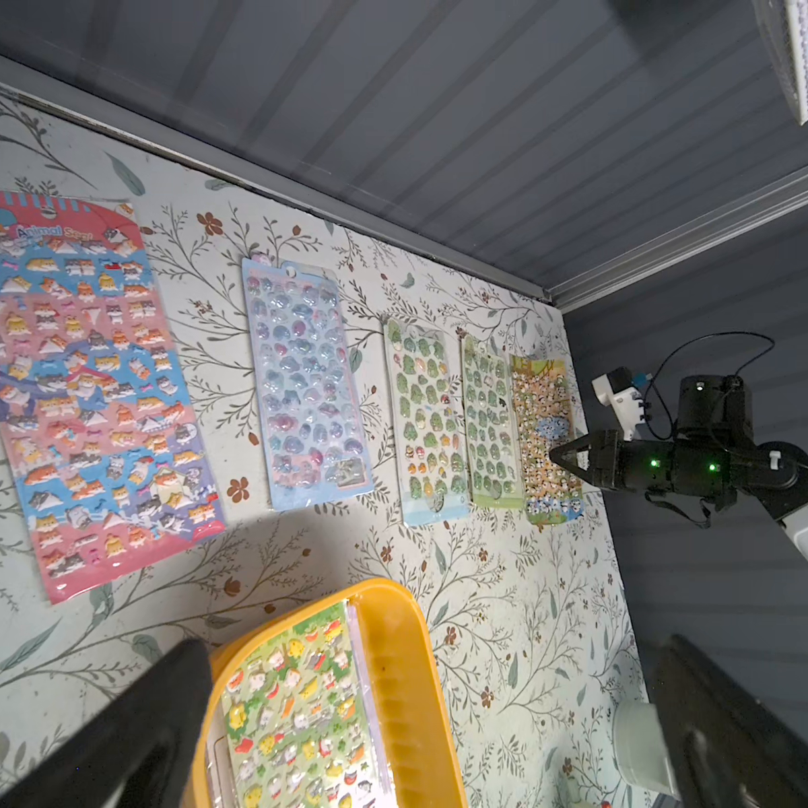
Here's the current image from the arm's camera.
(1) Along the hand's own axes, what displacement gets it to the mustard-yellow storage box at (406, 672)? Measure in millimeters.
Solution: Shift 17 millimeters left, 223 millimeters down and 149 millimeters forward.
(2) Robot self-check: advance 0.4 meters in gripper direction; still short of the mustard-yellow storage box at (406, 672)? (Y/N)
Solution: N
